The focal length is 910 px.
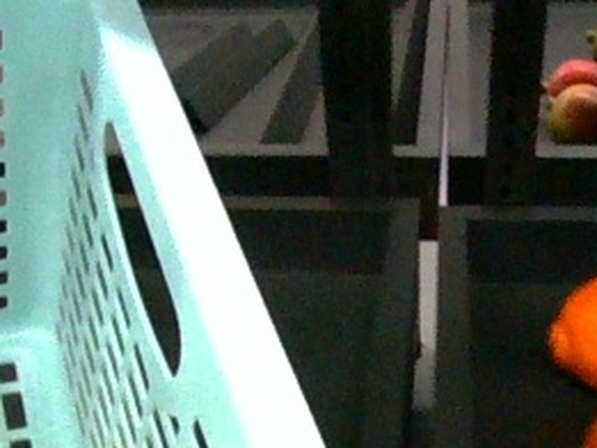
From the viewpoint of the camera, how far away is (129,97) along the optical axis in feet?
1.013

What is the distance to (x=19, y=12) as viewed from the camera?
0.369 metres

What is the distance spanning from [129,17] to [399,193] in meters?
0.495

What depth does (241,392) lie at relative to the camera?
0.223m

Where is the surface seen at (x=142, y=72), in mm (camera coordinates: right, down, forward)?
(-51, -50, 318)

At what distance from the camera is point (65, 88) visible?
38.5cm

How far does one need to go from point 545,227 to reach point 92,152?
1.683 ft

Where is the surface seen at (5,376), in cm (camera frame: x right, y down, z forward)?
(-14.2, 7.5, 45.1)

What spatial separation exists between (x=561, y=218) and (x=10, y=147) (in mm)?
518

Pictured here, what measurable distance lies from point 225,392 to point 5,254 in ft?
0.804

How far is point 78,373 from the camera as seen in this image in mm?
405

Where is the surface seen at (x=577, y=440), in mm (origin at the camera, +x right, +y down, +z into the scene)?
(199, 153, 623)

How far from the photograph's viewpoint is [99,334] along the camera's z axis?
1.171 feet

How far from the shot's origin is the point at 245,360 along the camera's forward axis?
23.3cm

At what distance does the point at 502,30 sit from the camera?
2.370 feet

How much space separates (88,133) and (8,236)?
0.296 feet

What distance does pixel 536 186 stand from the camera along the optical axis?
2.674 ft

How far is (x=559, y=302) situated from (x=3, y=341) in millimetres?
493
